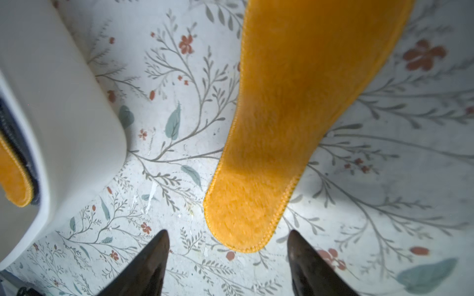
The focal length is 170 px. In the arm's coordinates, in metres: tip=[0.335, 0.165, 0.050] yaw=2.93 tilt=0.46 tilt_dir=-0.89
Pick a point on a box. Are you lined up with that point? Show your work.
Box: at (64, 102)
Spot straight below the gripper: (246, 208)
Offset right in the picture: about -0.121 m
Offset up in the picture: about 0.073 m
Picture right, in the arm's axes = (cos(yaw), sin(yaw)) = (cos(2.93), sin(2.93)) = (-0.978, 0.210)
Picture up, in the arm's axes = (-sin(yaw), cos(yaw)) = (-0.210, -0.978)
Move = offset right * picture right + offset up * picture up = -0.121 * (-0.978, 0.210) + 0.073 * (-0.210, -0.978) = (0.103, -0.097) m
Goal = tip + move = (0.335, 0.165) + (0.103, -0.097) = (0.438, 0.068) m
Distance to move = sqrt(0.103^2 + (-0.097)^2) = 0.141 m
Lined up (within 0.02 m)? 0.141 >= 0.02, so no
